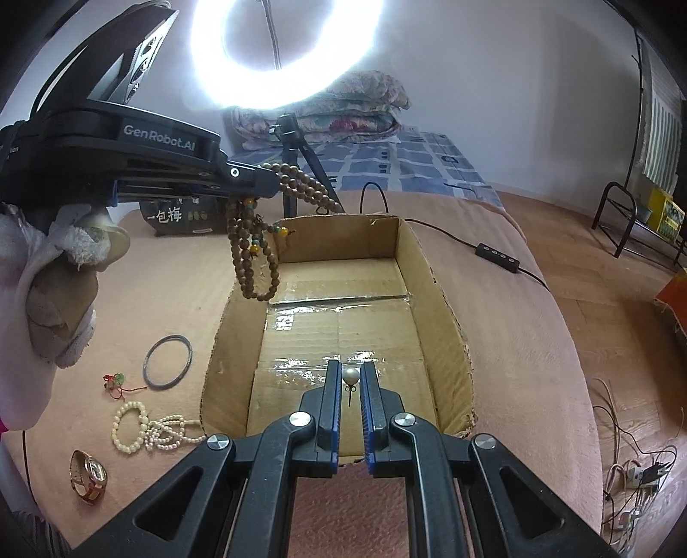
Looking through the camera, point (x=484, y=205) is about 46.3cm away.
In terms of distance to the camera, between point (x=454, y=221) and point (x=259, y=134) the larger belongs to point (x=259, y=134).
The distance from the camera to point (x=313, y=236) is 31.9cm.
